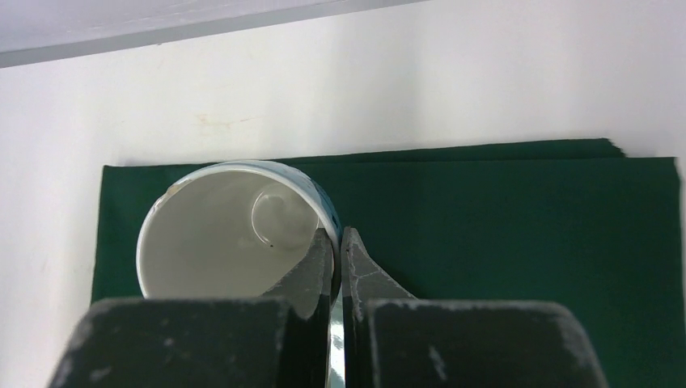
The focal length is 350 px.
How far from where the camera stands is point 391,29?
0.288 m

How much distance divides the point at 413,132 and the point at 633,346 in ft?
0.647

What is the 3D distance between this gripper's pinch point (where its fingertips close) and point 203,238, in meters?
0.064

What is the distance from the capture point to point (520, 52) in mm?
257

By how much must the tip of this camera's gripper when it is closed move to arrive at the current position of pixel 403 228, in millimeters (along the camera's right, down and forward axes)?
(48, 8, 112)

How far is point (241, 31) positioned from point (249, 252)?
240 millimetres

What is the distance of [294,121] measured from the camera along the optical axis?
304mm

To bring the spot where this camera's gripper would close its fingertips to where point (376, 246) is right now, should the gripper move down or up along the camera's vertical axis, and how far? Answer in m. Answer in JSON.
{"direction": "down", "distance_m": 0.022}

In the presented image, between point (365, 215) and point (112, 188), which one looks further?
point (112, 188)

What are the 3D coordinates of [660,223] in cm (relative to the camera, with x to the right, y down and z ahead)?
(19.8, 1.8, 21.5)

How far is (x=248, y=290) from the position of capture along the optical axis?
174 mm

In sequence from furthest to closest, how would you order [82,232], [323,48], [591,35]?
[82,232] > [323,48] > [591,35]

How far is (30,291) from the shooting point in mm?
373

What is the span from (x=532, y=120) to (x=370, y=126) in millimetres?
119

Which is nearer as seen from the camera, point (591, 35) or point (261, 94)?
point (591, 35)

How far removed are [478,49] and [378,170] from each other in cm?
11.9

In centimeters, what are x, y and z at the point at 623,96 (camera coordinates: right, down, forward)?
(19.1, -6.7, 23.5)

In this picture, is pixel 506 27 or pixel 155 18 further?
pixel 155 18

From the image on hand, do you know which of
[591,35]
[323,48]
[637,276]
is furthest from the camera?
[323,48]

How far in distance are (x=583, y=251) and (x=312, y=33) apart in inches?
10.64

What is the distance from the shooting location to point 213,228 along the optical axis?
0.548 feet

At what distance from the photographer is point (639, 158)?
8.74 inches

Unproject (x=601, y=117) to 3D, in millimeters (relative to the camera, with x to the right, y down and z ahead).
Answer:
(178, -53, 237)

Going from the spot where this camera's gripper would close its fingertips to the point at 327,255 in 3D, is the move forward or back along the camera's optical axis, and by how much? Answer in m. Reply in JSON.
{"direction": "back", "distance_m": 0.041}

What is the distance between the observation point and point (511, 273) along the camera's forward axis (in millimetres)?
237

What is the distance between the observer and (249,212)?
189 millimetres

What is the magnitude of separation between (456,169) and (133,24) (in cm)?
34.6
